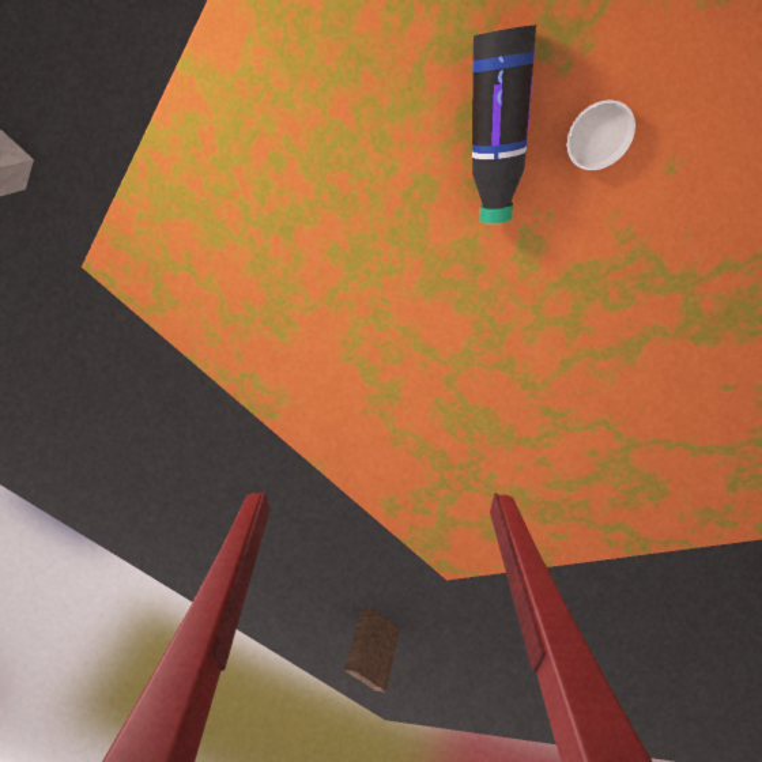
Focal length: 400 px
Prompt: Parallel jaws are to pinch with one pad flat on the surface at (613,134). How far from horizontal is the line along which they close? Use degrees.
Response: 90 deg

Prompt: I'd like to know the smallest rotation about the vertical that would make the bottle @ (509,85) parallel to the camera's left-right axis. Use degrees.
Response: 82 deg

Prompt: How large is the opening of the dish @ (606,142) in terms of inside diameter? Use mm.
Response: 46 mm

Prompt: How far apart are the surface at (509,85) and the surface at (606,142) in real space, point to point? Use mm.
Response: 104 mm

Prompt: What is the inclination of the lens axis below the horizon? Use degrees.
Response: 48 deg

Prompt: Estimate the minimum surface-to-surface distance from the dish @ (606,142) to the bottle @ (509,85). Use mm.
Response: 33 mm

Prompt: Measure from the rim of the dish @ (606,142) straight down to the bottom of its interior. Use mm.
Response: 10 mm

